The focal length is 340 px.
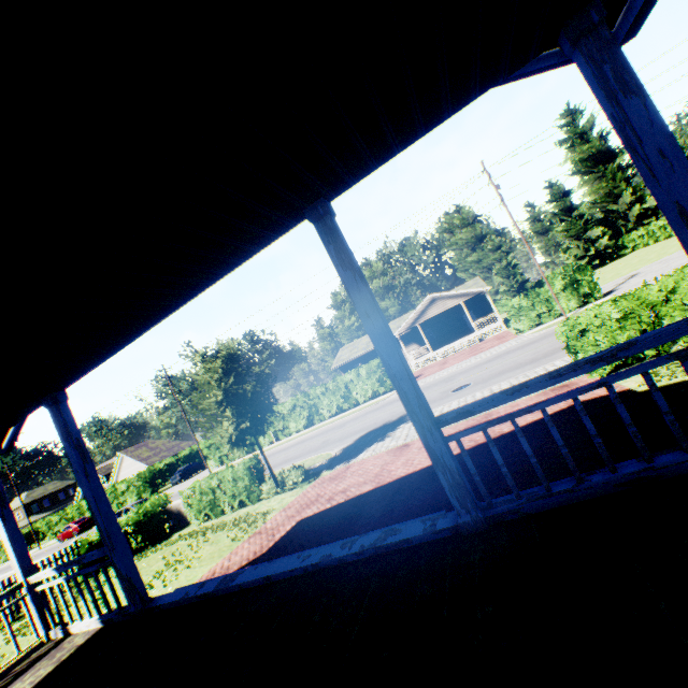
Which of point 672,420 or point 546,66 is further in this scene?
point 546,66

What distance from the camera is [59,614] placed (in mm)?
5711

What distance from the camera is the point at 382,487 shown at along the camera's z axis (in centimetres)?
850

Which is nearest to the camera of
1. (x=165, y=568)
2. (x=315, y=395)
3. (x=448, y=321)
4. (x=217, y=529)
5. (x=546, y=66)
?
(x=546, y=66)

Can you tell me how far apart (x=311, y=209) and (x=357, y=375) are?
89.0 feet

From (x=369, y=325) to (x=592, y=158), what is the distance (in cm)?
8386

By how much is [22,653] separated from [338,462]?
10271 mm

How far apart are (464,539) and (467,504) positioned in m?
0.30

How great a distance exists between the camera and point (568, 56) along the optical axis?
278 cm

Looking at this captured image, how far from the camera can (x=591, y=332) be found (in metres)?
9.70

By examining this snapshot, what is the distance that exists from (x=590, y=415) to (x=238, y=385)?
11181mm

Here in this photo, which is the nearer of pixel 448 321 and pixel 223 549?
pixel 223 549

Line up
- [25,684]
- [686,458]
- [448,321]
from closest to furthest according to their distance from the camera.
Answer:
[686,458] < [25,684] < [448,321]

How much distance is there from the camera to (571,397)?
288 cm

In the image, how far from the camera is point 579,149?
62.5 m

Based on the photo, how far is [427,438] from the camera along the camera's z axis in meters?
3.27

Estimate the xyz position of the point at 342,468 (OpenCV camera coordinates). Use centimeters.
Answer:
(-6, 485, 1343)

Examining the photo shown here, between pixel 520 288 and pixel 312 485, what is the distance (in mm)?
61702

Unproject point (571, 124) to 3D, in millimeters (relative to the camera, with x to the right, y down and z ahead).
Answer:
(43209, -41779, 65375)

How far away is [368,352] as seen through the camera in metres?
44.6

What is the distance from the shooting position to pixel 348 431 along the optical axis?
20641 millimetres

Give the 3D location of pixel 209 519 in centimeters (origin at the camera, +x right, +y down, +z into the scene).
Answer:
(-607, 790, 1547)

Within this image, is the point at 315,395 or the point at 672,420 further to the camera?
the point at 315,395
